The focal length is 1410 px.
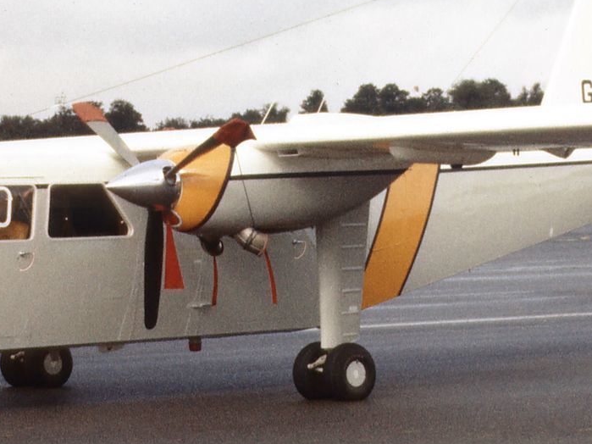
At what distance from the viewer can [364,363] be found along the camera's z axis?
13.3 metres

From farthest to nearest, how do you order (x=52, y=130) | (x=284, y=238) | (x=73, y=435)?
(x=52, y=130) → (x=284, y=238) → (x=73, y=435)

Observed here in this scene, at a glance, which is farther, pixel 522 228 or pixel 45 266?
pixel 522 228

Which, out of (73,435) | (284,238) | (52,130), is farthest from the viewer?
(52,130)

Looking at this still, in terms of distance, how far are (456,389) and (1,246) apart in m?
4.64

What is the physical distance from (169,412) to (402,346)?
5.77 m

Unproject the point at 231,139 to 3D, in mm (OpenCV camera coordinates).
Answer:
(-568, -733, 12554)

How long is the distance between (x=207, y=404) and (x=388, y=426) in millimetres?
2187

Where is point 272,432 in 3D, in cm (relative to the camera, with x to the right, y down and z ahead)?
(-19, 171, 1149)

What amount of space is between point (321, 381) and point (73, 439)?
2.76 metres

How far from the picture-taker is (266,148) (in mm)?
12815

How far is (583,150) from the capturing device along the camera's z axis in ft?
50.0

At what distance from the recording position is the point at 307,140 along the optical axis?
1249 cm

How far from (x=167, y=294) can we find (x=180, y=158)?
158 cm

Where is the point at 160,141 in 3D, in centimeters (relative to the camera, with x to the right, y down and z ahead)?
(-132, -78, 1387)

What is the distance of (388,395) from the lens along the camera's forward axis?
13.7m

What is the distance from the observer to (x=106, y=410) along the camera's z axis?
1295 cm

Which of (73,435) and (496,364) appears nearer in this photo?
(73,435)

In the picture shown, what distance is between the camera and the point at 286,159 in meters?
12.9

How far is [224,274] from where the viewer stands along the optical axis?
13.8 metres

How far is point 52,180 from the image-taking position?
13.0m

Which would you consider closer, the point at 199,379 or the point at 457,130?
the point at 457,130

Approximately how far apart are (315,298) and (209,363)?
2.48m
